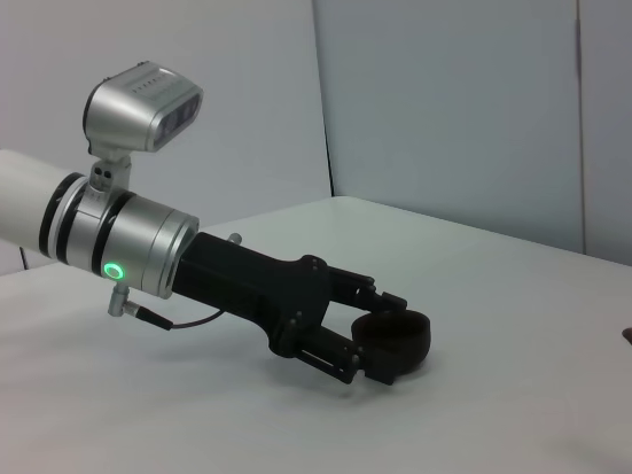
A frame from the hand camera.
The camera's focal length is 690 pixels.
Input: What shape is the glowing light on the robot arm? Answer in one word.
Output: Ring
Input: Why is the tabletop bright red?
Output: The tabletop isn't red; it is white.
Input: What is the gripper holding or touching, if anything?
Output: The gripper's fingers are around a small, dark, rounded bowl or cup.
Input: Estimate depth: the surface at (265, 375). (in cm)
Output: 47
